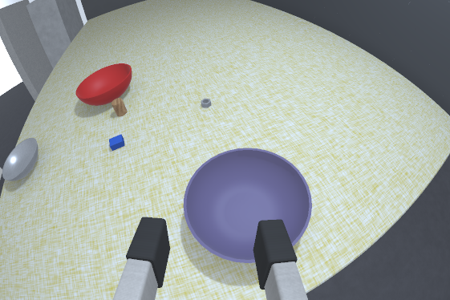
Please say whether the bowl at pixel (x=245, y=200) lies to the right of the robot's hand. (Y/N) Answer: Y
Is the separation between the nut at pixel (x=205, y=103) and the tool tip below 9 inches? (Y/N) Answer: N
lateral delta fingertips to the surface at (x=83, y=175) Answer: 20.8 centimetres to the left
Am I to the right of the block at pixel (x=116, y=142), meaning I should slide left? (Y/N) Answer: Y
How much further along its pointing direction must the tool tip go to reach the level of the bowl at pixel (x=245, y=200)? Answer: 13.8 centimetres
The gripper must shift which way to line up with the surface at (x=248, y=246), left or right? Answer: right
